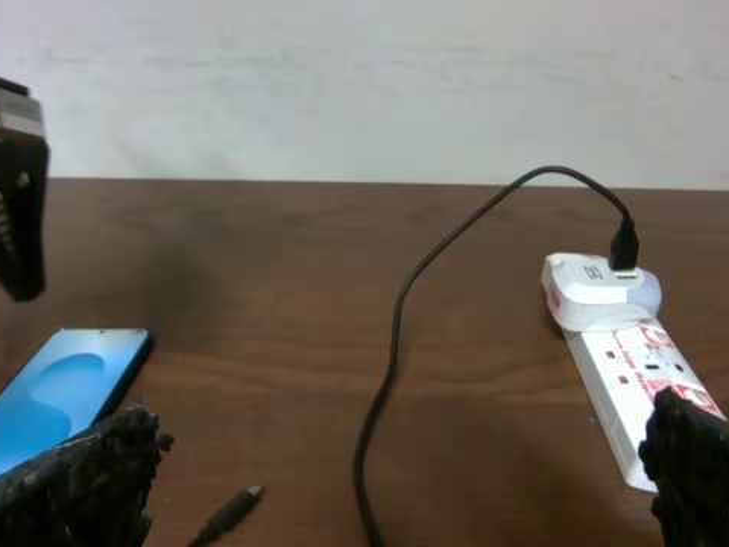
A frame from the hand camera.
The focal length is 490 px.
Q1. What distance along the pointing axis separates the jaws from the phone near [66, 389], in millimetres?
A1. Roughly 179 mm.

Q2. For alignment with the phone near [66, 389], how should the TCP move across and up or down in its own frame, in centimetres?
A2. Move 20.6 cm to the left and 12.7 cm down.

